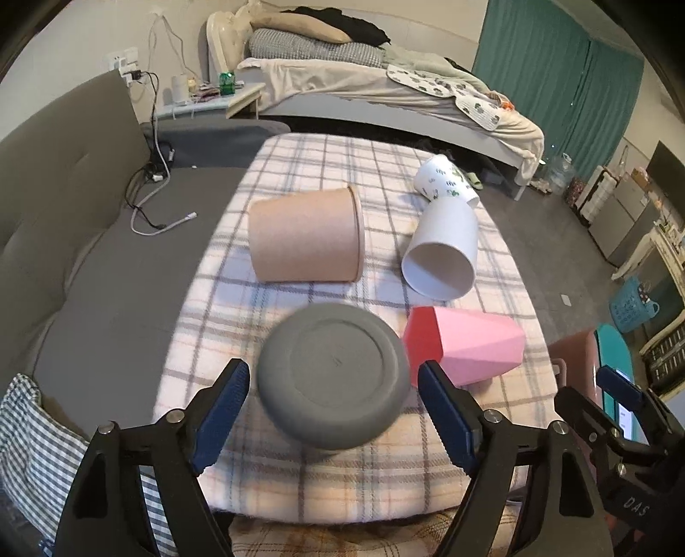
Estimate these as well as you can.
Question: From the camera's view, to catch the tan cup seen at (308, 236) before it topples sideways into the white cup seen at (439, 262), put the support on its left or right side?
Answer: Right

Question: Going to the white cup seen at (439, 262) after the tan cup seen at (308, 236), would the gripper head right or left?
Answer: Right

